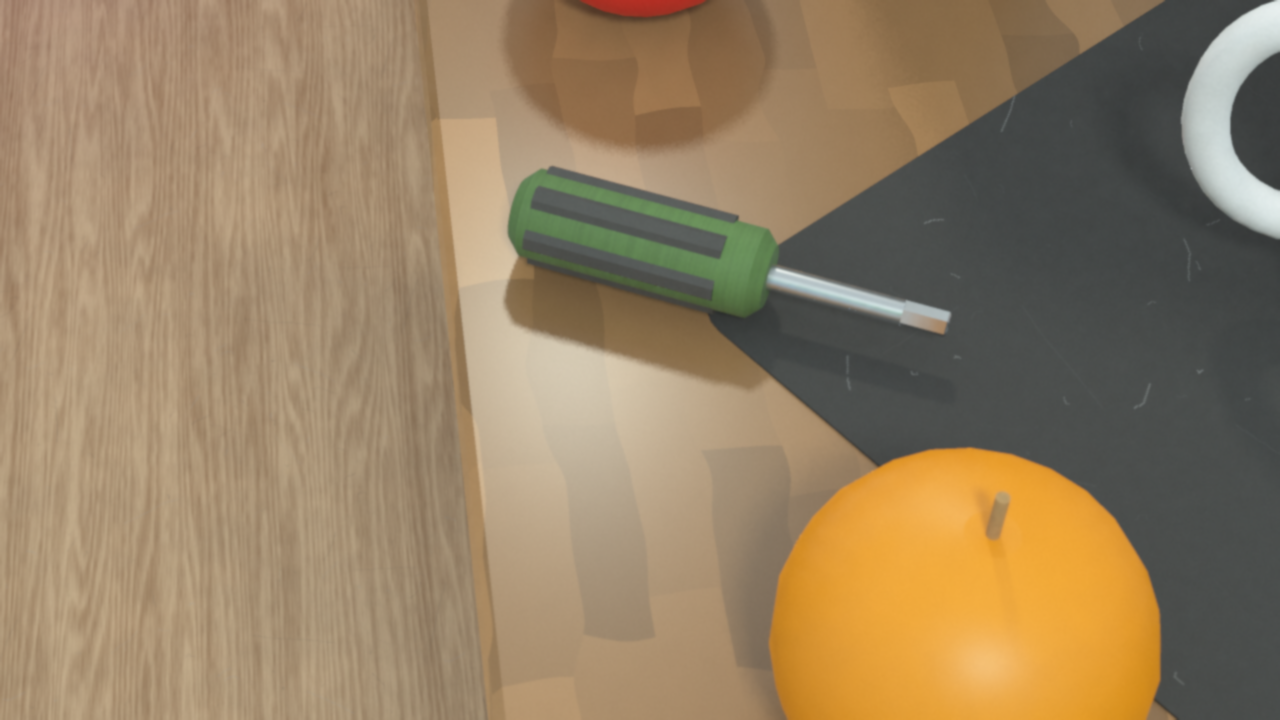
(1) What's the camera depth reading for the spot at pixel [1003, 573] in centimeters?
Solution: roughly 36cm
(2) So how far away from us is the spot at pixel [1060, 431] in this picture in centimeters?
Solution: roughly 46cm
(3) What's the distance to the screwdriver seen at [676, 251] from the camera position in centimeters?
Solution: roughly 47cm
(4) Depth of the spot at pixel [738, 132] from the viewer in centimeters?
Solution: roughly 52cm
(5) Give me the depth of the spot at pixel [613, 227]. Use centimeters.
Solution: roughly 47cm
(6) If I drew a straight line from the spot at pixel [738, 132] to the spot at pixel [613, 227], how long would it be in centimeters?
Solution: roughly 6cm
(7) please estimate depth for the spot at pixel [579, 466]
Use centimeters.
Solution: roughly 45cm
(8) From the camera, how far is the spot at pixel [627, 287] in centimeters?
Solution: roughly 48cm
